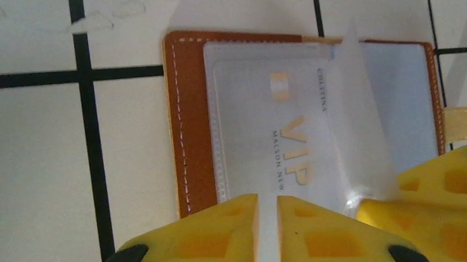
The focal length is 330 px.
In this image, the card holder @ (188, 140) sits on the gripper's left.
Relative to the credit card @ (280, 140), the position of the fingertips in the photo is lower.
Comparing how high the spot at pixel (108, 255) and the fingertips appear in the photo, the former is lower.
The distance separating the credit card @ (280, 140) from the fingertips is 4 cm.
